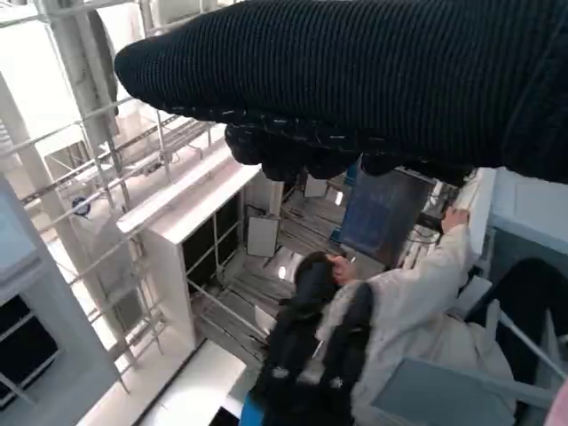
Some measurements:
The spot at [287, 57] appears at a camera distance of 6.9 cm.
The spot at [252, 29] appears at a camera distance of 7.1 cm.
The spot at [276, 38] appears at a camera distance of 6.9 cm.
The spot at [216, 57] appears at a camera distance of 7.5 cm.
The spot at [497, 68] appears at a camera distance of 5.6 cm.
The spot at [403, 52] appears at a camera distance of 6.1 cm.
